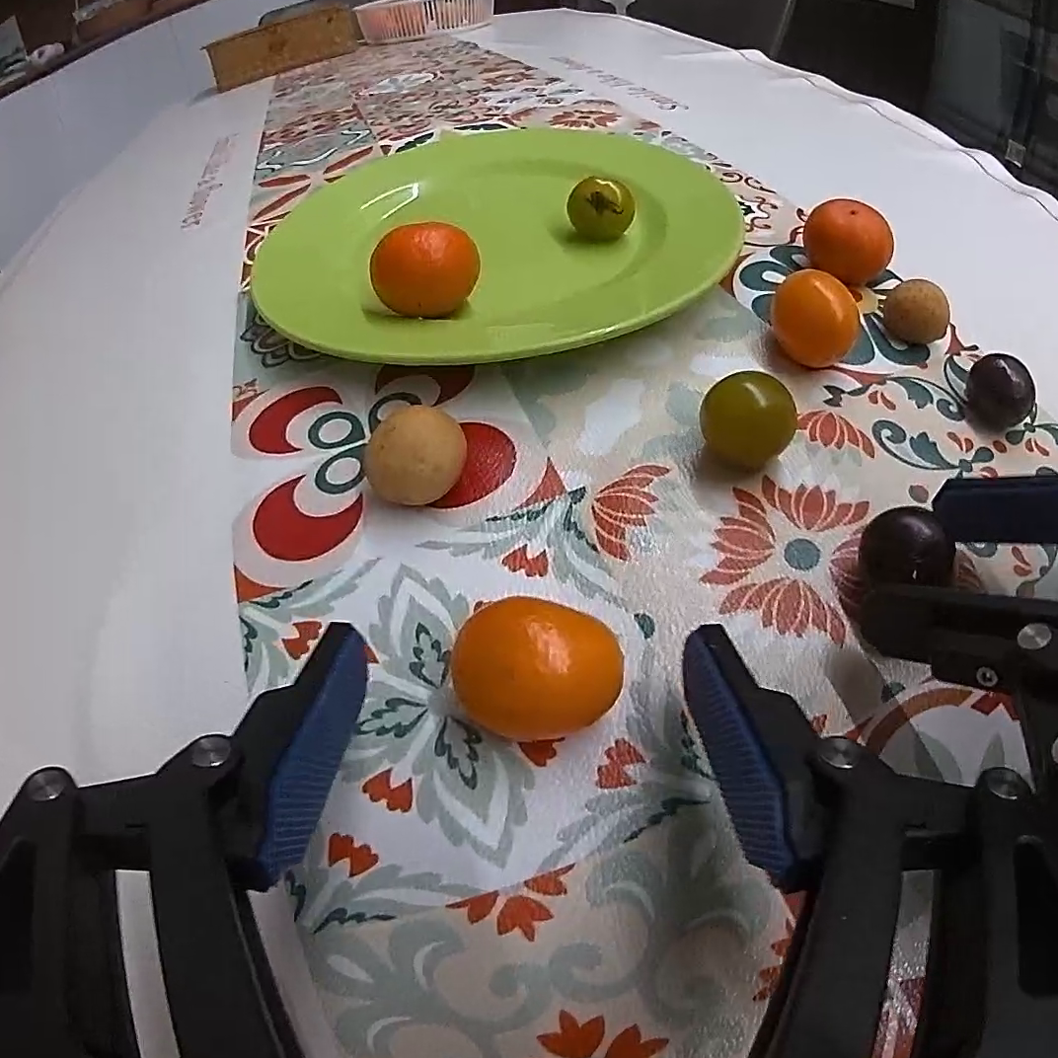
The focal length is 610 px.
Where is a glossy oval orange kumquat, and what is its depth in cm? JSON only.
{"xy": [537, 668], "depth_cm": 11.2}
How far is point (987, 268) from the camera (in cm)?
24.2
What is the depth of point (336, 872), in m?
0.11
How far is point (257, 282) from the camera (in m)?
0.23
